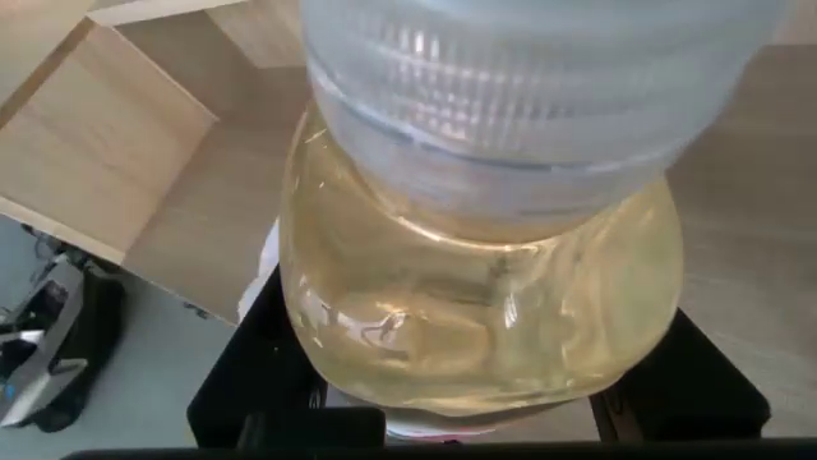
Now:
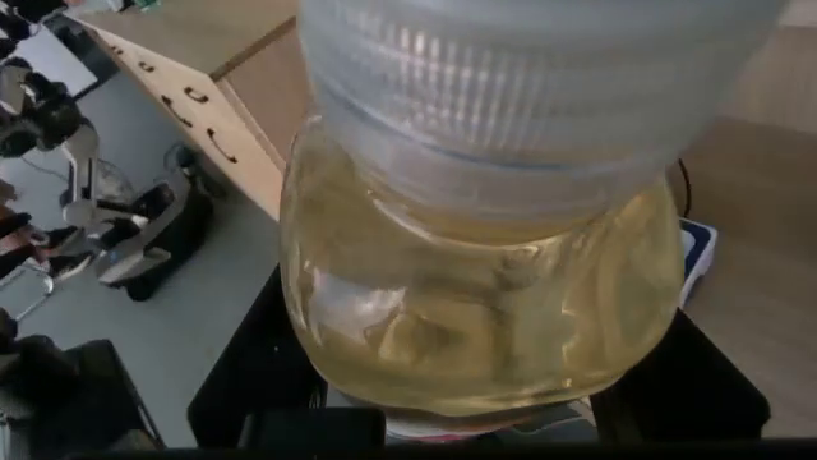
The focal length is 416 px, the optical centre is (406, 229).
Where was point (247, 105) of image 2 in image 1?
out of view
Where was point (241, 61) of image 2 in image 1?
out of view
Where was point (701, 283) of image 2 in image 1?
hidden
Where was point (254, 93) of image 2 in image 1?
out of view
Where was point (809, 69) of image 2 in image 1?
out of view
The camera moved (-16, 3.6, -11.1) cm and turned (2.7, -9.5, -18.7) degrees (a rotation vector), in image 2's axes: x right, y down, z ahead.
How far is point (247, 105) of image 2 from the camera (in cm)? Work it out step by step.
In image 1: out of view, so can't triangulate
Depth by eye ≈ 78.8 cm
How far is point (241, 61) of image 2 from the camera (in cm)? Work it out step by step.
In image 1: out of view, so can't triangulate
Depth by eye ≈ 76.1 cm
